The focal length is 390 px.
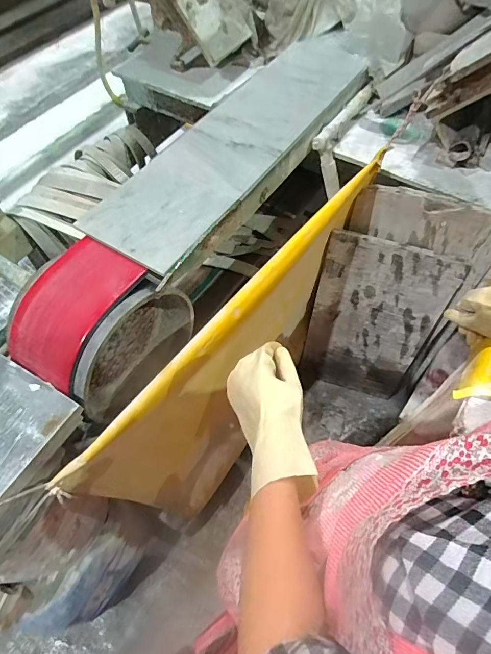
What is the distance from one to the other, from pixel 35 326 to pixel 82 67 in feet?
7.91

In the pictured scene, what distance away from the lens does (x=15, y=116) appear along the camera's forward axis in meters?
2.12

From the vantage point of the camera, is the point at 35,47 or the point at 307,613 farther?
the point at 35,47

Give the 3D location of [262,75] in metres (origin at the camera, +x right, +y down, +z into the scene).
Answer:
(0.036, -0.551, 0.851)

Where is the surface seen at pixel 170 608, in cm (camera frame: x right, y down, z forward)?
(-20.1, 75.3, 103.8)

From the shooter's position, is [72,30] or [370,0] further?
[72,30]

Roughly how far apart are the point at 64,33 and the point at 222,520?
2540mm

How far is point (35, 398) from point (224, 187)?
18.39 inches

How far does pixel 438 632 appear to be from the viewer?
152 mm

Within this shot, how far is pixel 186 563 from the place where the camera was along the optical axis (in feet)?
3.53

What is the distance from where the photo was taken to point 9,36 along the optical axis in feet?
6.85

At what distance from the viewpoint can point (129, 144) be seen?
1255 millimetres

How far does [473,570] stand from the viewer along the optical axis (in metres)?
0.16

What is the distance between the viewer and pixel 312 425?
4.156 ft

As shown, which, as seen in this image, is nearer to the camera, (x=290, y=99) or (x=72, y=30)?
(x=290, y=99)

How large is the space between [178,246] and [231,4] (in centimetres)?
70.9

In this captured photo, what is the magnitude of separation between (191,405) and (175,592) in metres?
0.60

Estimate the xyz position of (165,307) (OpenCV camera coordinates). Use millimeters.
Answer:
(-161, -40, 784)

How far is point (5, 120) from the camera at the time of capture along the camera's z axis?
6.918ft

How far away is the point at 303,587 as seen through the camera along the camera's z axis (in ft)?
0.97

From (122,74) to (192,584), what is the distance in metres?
1.41

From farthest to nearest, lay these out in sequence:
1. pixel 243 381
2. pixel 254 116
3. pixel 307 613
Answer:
1. pixel 254 116
2. pixel 243 381
3. pixel 307 613

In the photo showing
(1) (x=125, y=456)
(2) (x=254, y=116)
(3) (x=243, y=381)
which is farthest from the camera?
(2) (x=254, y=116)
